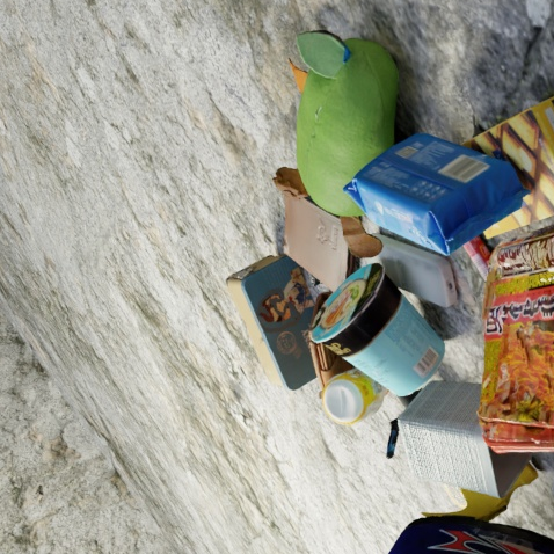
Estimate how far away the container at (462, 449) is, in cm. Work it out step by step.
Opposite edges: (413, 397), (508, 492)
Real size ≈ 13.8 cm
Size in pixels = √((508 - 413)² + (492 - 397)²) = 134 px
Focal length ≈ 1060 px
Depth = focal length × real size / size in pixels = 1060 × 13.8 / 134 = 109.2 cm
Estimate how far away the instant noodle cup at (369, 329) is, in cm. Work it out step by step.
Opposite edges: (331, 293), (441, 364)
Real size ≈ 14.2 cm
Size in pixels = √((441 - 331)² + (364 - 293)²) = 131 px
Depth = focal length × real size / size in pixels = 1060 × 14.2 / 131 = 114.9 cm
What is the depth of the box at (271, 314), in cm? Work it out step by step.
Opposite edges: (257, 261), (310, 380)
Real size ≈ 17.4 cm
Size in pixels = √((310 - 257)² + (380 - 261)²) = 130 px
Depth = focal length × real size / size in pixels = 1060 × 17.4 / 130 = 141.9 cm
